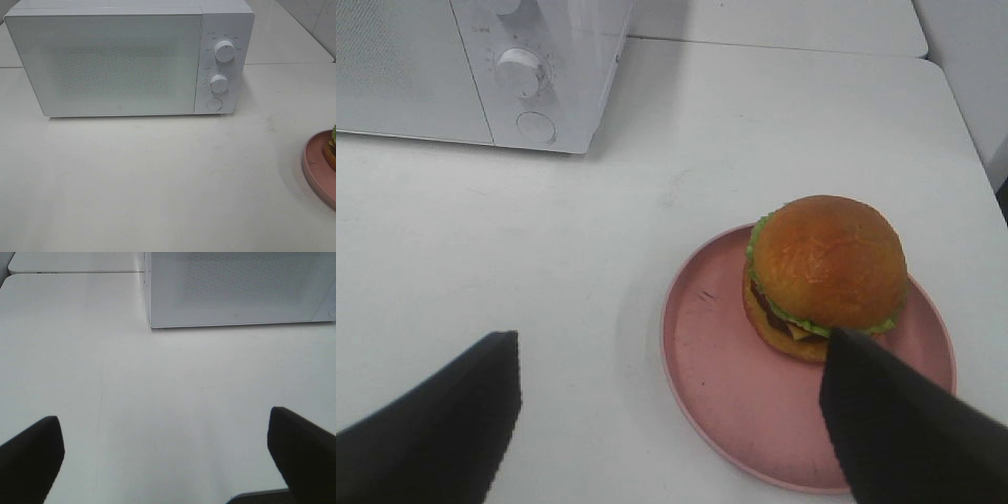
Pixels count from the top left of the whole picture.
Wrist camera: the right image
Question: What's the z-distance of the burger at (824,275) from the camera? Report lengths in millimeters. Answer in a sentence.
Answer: Seen from the camera, the burger at (824,275) lies at a depth of 338 mm.

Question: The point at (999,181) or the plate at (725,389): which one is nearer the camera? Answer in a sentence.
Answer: Of the two, the point at (999,181) and the plate at (725,389), the one nearest the camera is the plate at (725,389).

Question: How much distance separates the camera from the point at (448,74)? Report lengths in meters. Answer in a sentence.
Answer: The range from the camera to the point at (448,74) is 0.48 m.

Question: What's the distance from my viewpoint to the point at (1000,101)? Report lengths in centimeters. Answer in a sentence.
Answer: In this image, the depth of the point at (1000,101) is roughly 55 cm.

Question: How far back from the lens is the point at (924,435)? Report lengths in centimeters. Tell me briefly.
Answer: The point at (924,435) is at a depth of 8 cm.

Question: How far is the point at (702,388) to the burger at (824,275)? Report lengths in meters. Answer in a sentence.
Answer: The estimated distance from the burger at (824,275) to the point at (702,388) is 0.11 m.

